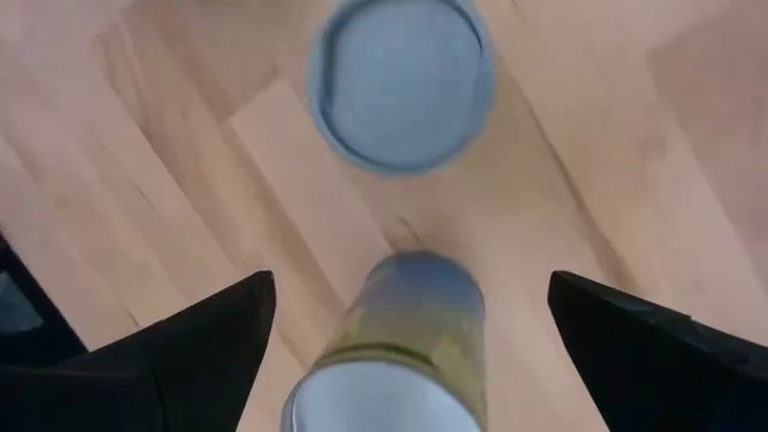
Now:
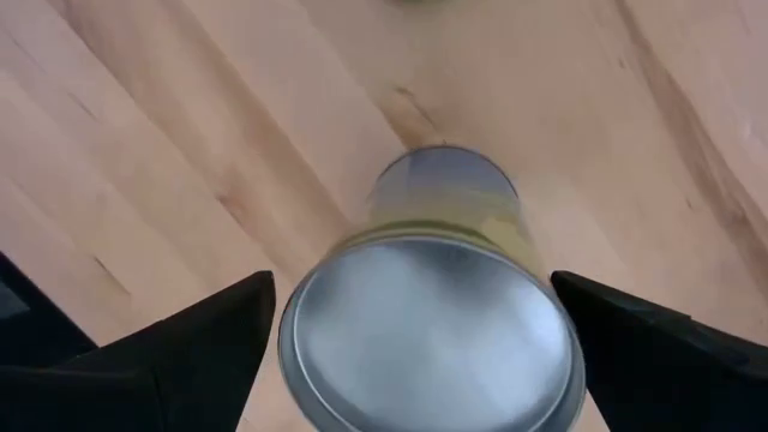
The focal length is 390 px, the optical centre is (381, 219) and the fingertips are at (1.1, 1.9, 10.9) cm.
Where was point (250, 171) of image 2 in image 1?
[272, 262]
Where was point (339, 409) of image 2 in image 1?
out of view
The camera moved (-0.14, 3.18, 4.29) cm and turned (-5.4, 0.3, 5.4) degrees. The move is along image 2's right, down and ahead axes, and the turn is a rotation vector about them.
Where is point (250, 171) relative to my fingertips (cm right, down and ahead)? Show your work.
Same point in image 1: (272, 262)
Lens distortion: small
Without the rotation = (272, 262) rotated by (5.4, -0.3, -5.4) degrees = (273, 235)
Disparity in y = 235 - 171 = 64 px
Pixels from centre = 235 - 219 = 16 px
Depth = (focal length * move down - pixels from centre * move ahead) / disparity = (390 * 3.18 - 16 * 4.29) / 64 = (1240.2 - 68.64) / 64 = 1171.56 / 64 = 18.3 cm
Right of the camera = (x - centre x) * depth / focal length = (250 - 381) * 18.3 / 390 = -6.1 cm
Down from the camera = (y - centre y) * depth / focal length = (171 - 219) * 18.3 / 390 = -2.3 cm
From the fingertips = (right, down, depth) - fingertips = (-6.1, -2.3, 18.3) - (1.1, 1.9, 10.9) = (-7.2, -4.2, 7.4) cm
Between the fingers? no
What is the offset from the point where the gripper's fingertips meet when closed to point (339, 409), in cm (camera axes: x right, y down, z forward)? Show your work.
Same point in image 1: out of view, so can't triangulate
Depth ~ 10.3 cm
Right of the camera = (x - centre x) * depth / focal length = (339 - 381) * 10.3 / 390 = -1.1 cm
Down from the camera = (y - centre y) * depth / focal length = (409 - 219) * 10.3 / 390 = 5.0 cm
From the fingertips = (right, down, depth) - fingertips = (-1.1, 5.0, 10.3) - (1.1, 1.9, 10.9) = (-2.2, 3.1, -0.6) cm
Between the fingers? no
